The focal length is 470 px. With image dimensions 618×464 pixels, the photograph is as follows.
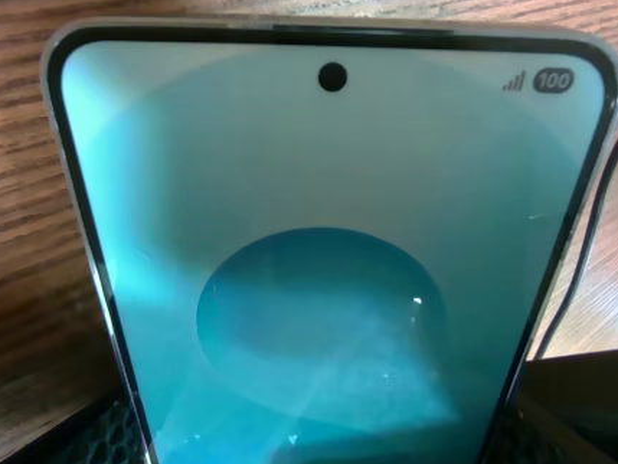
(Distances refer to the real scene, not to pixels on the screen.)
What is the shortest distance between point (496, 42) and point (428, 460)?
7.4cm

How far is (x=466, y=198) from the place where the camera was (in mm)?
61

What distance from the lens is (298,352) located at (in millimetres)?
74

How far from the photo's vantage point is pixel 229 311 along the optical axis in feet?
0.231

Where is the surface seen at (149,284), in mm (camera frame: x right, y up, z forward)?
(-23, -8, 68)

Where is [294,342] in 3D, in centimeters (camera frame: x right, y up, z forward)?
(-0.2, -1.7, 7.3)

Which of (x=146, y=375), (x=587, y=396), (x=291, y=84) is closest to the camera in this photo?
(x=291, y=84)

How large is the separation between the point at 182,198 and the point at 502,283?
0.154 ft

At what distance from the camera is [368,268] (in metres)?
0.067

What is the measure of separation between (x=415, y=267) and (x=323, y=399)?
1.19 inches

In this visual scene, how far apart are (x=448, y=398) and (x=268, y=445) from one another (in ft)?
0.111

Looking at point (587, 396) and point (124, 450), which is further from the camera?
point (587, 396)

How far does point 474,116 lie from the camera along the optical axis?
0.056 m

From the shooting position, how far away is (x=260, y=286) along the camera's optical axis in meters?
0.068

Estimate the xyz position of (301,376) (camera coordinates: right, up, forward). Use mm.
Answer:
(-1, -24, 77)

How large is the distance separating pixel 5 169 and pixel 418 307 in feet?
0.200

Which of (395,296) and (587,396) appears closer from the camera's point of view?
(395,296)

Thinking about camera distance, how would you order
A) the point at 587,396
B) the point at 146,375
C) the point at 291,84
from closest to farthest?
the point at 291,84 < the point at 146,375 < the point at 587,396

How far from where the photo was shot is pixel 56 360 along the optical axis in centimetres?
8.1

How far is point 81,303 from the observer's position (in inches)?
3.11

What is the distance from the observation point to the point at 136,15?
0.211 feet
